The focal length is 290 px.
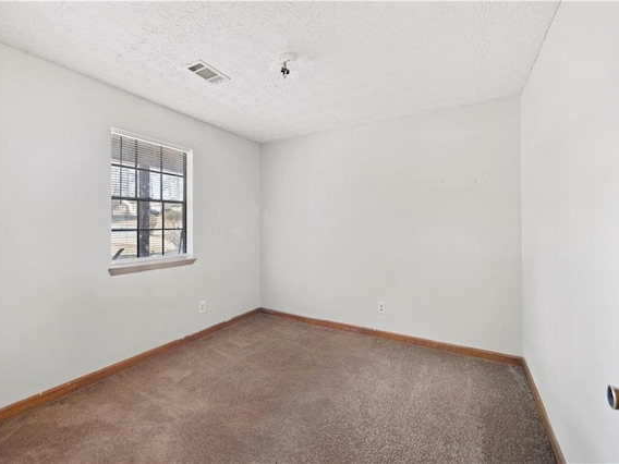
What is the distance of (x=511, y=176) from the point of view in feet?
8.81

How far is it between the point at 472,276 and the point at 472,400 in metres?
1.16

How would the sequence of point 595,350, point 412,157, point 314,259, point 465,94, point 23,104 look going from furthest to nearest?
point 314,259 → point 412,157 → point 465,94 → point 23,104 → point 595,350

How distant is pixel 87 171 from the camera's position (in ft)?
7.62

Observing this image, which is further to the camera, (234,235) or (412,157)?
(234,235)

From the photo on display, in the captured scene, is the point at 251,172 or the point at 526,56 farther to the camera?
the point at 251,172

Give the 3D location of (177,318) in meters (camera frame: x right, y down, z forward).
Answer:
(-1.42, 0.92, 3.04)

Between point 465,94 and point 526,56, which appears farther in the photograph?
point 465,94

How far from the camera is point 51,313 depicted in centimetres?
212

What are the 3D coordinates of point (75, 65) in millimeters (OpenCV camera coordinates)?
(-1769, -1258, 2144)

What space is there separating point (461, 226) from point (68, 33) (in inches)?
137

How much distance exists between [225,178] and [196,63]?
1.63 metres

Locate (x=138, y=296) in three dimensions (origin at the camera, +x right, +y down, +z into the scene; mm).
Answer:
(-1619, 614, 2694)

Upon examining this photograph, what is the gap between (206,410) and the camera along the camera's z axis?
2018mm

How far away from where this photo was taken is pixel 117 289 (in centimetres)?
252

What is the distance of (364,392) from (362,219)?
1.86 metres

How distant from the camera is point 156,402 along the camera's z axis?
82.5 inches

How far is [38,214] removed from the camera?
2051mm

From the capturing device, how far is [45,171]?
2.08 metres

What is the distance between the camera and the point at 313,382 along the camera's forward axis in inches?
93.5

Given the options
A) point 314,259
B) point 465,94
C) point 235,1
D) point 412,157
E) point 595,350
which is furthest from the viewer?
point 314,259

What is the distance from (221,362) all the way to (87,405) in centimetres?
101

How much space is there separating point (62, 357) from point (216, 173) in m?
2.26
